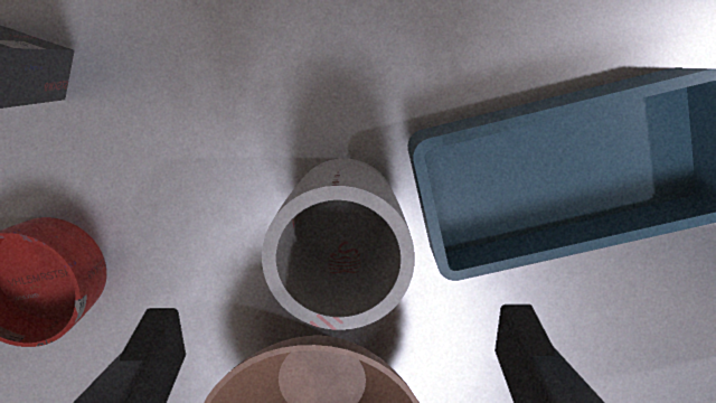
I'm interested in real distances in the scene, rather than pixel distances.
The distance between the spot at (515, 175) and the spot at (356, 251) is 6.6 cm.
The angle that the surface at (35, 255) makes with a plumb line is 90°.
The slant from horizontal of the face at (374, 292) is 89°.
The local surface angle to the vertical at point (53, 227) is 3°.
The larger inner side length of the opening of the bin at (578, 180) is 9.8 cm.
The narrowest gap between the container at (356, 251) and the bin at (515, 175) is 0.8 cm.
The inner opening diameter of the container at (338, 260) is 3.6 cm.
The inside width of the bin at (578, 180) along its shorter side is 4.5 cm.
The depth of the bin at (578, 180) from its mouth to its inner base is 1.9 cm.
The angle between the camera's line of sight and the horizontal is 75°.
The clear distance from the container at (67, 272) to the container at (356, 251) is 7.6 cm.
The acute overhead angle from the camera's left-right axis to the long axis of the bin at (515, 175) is 14°.
